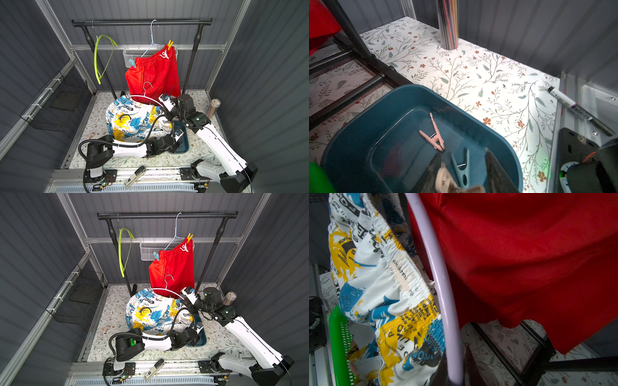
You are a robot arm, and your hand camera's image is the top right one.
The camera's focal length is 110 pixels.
**How far ahead of your fingertips is the teal tray at 476,121, counting only the way the gripper faces? Tell me briefly.**
7.6 cm in the pointing direction.

**Can you tell me the distance from the gripper's fingers to the beige clothespin at 442,177? Tell me briefly.**
Close to 2.2 cm.

**Left of the end effector or right of it, where's the teal tray at 476,121? Tell me briefly.**
Right, no doubt.

